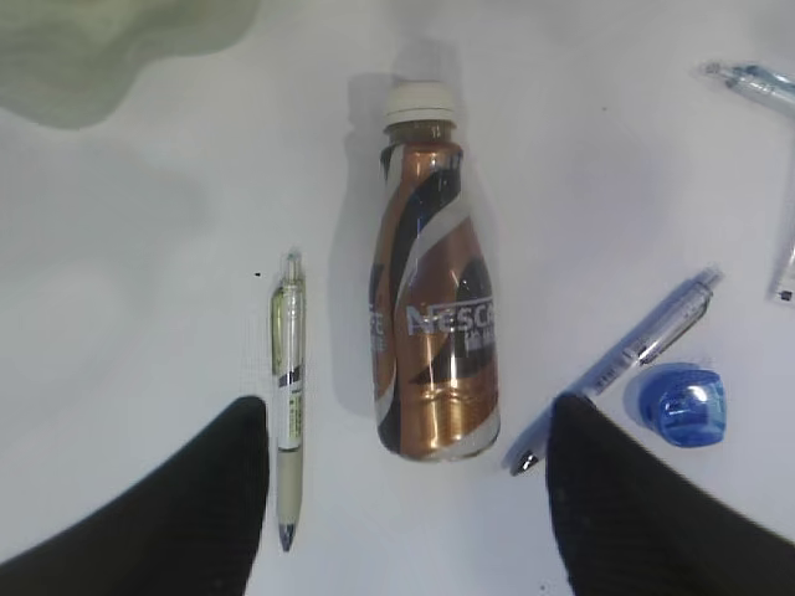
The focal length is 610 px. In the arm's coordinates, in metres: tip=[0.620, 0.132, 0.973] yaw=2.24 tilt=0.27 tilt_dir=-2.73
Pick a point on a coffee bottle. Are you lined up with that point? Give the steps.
Coffee bottle: at (432, 335)
Where the gripper would land: (381, 316)
Error right in the image ≈ 0.021 m
Error up in the image ≈ -0.006 m
Image right, in the arm's axes = (cos(yaw), sin(yaw)) = (cos(2.24), sin(2.24)) = (-0.620, 0.784)
Image up, in the arm's axes = (-sin(yaw), cos(yaw)) = (-0.784, -0.620)
Move = error right · image right + error up · image up = 0.021 · (-0.620, 0.784) + (-0.006) · (-0.784, -0.620) = (-0.008, 0.020) m
Target = tip + move = (0.620, 0.132) + (-0.008, 0.020) = (0.612, 0.152) m
Length of the move = √((-0.008)² + 0.020²) = 0.022 m
Lined up (within 0.02 m)? 0.022 ≥ 0.02, so no
